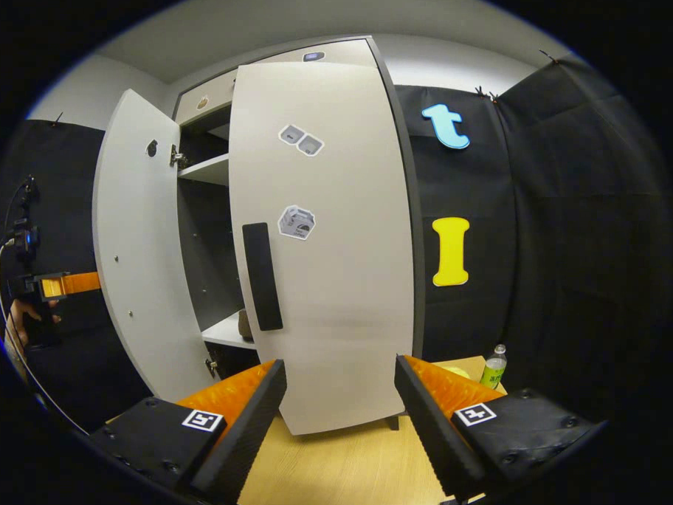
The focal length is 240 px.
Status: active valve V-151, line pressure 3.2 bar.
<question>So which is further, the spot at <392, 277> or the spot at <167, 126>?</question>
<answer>spot at <167, 126></answer>
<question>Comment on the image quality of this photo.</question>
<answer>The scene is evenly lit and fairly clear, with strong fisheye distortion and dark corners.</answer>
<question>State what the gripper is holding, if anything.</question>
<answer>Nothing; it looks empty.</answer>
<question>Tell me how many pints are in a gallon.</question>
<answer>There are 8 pints in a gallon.</answer>
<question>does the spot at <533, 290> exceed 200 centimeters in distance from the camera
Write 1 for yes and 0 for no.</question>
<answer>0</answer>
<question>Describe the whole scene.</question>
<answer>A tall, light-coloured cabinet stands on a wooden surface, with one door open on the left to show shelves inside and another door with a dark handle in front. Black fabric hangs around it, with a blue letter t and a yellow letter I on the right. Two gripper fingers with orange parts and black-and-white markers reach in from the bottom, and a bottle with a green label stands at the right.</answer>
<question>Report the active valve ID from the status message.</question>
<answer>V-151</answer>
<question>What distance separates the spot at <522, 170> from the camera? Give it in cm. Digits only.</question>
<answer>70.0</answer>
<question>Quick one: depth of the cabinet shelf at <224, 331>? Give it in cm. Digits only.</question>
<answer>51.5</answer>
